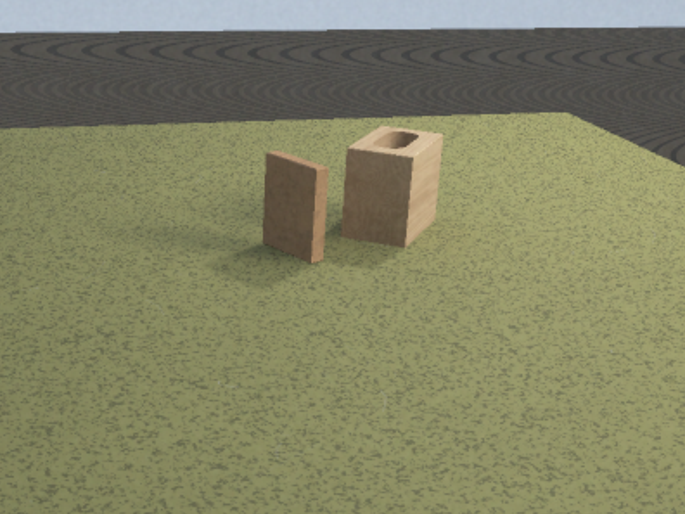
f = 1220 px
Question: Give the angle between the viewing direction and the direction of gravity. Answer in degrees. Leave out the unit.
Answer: 71

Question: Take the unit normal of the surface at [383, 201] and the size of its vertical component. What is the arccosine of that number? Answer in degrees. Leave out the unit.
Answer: 90

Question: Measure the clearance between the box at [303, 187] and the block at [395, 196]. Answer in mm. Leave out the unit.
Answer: 43

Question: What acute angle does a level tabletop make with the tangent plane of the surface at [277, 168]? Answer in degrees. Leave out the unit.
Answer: 89

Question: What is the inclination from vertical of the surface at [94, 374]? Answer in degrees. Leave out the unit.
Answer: 90

